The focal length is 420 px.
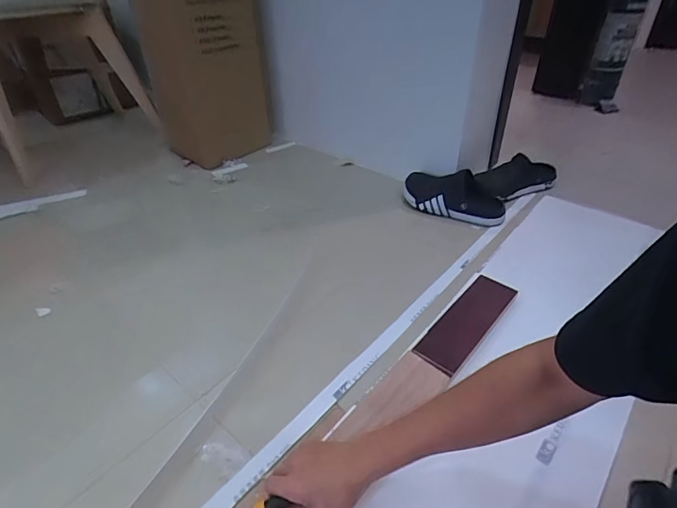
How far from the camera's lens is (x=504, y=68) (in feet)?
3.548

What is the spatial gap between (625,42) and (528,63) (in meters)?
0.412

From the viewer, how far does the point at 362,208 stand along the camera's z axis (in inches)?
58.16

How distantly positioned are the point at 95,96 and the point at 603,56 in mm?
1934

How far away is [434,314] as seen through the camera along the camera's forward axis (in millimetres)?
806

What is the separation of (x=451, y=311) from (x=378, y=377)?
0.199 meters

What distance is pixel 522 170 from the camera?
1.139 meters

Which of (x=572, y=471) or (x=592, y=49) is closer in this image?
(x=572, y=471)

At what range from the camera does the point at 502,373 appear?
1.350 ft

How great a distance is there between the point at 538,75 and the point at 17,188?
1.931 meters

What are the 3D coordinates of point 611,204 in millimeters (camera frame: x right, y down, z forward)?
(1060, -192, 1634)

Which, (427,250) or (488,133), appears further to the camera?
(488,133)

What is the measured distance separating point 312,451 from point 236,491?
0.160 m

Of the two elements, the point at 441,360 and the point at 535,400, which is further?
the point at 441,360

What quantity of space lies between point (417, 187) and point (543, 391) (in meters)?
0.802

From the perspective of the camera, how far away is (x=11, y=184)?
1.342 m

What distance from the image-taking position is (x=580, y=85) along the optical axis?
5.549 feet

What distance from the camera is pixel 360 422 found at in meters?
0.623

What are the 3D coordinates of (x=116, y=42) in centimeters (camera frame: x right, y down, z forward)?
(-69.7, -66.3, 132.1)

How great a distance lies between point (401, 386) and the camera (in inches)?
26.32

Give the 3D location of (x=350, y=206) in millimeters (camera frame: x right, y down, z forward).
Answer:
(42, -166, 1470)

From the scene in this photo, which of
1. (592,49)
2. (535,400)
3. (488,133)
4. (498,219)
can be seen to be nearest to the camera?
(535,400)

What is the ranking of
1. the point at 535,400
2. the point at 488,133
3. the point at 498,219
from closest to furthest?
1. the point at 535,400
2. the point at 498,219
3. the point at 488,133
